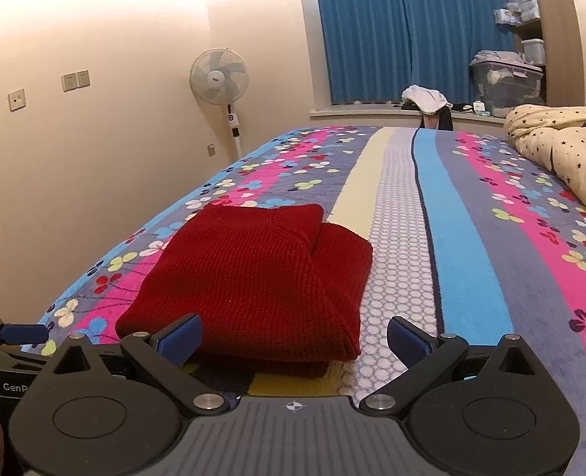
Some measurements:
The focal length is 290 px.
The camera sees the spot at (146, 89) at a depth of 1459 mm.
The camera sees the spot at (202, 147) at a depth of 2083 mm.
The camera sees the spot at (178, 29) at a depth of 1572 mm.
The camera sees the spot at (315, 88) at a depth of 2072 mm.
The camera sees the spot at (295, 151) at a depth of 1144 mm.
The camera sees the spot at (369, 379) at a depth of 252 mm.
